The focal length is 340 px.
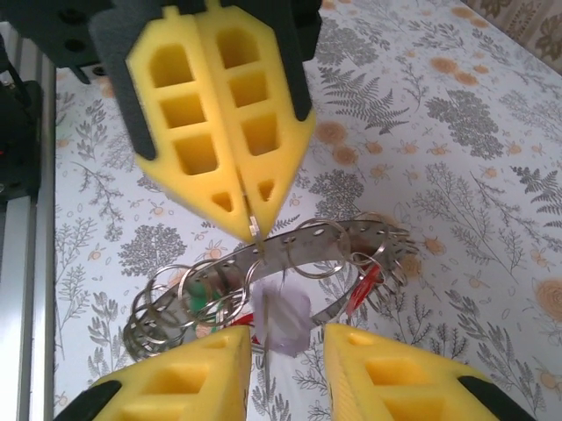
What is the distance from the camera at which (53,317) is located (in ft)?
0.961

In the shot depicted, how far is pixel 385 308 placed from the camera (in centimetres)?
30.4

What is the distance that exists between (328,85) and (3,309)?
1.462 feet

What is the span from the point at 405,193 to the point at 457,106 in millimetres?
181

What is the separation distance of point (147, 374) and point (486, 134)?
1.581 ft

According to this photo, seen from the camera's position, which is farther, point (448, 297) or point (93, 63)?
point (448, 297)

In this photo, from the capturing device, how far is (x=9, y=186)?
35.7cm

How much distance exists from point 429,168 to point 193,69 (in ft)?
1.196

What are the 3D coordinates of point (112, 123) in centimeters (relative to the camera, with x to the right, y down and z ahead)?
(-21.5, -11.0, 42.9)

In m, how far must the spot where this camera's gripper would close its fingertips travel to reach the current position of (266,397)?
0.201

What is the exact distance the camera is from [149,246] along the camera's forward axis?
33.3 centimetres

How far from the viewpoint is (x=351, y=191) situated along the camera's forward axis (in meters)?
0.377

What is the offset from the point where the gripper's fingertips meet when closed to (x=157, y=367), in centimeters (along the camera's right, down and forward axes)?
(-2.7, -0.4, -2.5)

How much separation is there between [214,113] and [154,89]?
16mm

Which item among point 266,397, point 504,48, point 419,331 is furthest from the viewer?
point 504,48

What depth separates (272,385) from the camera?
10.52 inches

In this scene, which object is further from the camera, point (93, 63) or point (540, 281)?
point (540, 281)

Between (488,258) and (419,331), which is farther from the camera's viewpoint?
(488,258)

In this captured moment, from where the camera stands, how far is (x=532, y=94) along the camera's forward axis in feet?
1.579

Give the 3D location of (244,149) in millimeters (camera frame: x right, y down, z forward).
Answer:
(-11, -17, 94)

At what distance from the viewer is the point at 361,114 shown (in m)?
0.448

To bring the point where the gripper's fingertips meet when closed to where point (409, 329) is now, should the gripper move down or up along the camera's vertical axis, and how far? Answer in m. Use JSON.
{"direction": "down", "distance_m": 0.067}

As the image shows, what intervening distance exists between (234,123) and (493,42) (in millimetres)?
637

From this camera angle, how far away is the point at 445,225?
354 mm

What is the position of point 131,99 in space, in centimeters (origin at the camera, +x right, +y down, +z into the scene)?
(-3.9, -2.9, 8.8)

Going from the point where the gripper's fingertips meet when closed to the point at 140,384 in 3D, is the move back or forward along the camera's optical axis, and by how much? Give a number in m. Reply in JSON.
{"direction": "back", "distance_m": 0.031}

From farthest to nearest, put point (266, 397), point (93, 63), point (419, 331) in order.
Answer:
point (419, 331)
point (266, 397)
point (93, 63)
